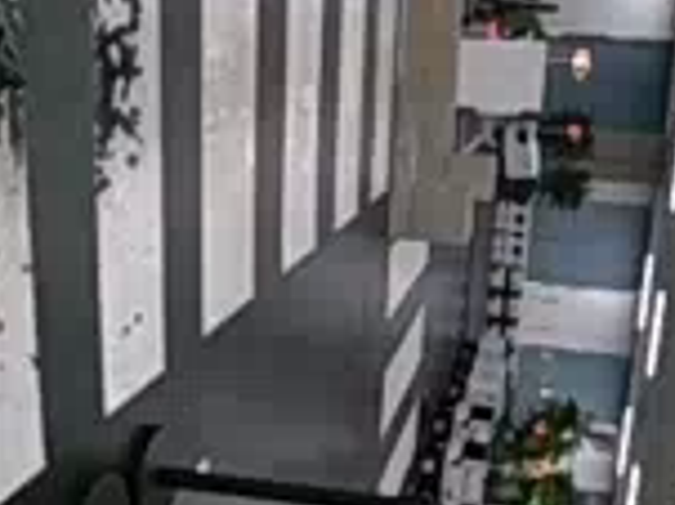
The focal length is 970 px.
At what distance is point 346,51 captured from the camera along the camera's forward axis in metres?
5.01

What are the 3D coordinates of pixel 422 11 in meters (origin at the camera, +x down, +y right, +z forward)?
(-1.673, 0.599, 6.913)

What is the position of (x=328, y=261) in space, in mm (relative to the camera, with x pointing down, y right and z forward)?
(54, -42, 5077)

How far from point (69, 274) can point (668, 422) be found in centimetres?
926.3

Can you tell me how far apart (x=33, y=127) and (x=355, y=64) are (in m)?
3.24

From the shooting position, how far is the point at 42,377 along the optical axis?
2323mm

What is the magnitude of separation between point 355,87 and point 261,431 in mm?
2057

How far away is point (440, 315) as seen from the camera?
10.35 m

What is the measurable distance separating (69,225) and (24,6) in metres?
0.53

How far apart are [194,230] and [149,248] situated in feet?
1.14

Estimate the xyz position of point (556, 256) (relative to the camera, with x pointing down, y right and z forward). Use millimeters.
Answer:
(88, 3492, 15391)

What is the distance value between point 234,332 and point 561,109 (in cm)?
1216.2

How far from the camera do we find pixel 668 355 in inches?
440.18

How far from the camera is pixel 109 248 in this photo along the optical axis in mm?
2622

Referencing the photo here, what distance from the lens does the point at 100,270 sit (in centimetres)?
257.3

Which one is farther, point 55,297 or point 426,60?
point 426,60

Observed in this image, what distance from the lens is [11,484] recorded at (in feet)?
7.28

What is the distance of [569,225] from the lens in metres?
15.27

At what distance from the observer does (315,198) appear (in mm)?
4687
